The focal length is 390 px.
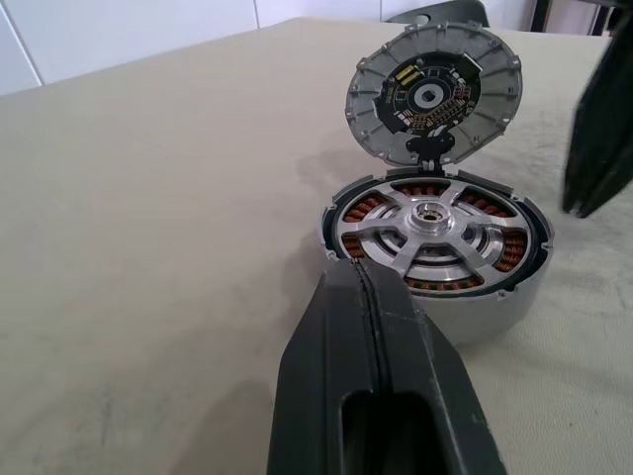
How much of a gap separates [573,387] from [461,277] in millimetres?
53

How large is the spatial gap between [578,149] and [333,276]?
11.8 cm

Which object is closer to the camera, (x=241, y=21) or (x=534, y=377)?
(x=534, y=377)

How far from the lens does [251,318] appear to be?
17.1cm

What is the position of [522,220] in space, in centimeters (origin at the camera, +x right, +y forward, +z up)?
(8.6, 16.1, 0.8)

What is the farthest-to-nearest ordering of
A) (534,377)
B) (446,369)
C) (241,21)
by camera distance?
(241,21)
(534,377)
(446,369)

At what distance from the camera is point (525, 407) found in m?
0.13

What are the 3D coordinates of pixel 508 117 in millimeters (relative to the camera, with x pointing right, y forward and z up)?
(89, 180, 57)

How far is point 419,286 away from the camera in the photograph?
144 mm

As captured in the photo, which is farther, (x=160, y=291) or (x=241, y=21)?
(x=241, y=21)

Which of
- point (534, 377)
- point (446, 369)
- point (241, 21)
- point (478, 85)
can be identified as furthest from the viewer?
point (241, 21)

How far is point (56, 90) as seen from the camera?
0.51m

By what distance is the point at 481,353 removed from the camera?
0.15 meters

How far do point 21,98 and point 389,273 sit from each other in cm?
59.6

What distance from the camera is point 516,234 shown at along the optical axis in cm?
15.9

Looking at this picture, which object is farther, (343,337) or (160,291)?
(160,291)

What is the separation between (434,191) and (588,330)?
0.09 meters

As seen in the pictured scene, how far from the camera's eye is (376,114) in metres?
0.20

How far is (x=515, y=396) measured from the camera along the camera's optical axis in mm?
133

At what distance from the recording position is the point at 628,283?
0.562 feet

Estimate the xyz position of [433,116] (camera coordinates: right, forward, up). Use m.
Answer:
(0.057, 0.188, 0.060)

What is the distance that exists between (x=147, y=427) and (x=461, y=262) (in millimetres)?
130
